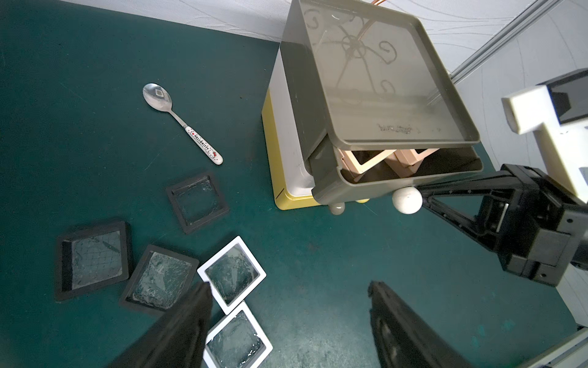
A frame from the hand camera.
Input: how far do my fingers have to go to hit the spoon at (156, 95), each way
(in centimeters) Reply in plain English.
Output: Estimate: 22.5cm left, 4.9cm up and 30.3cm forward.
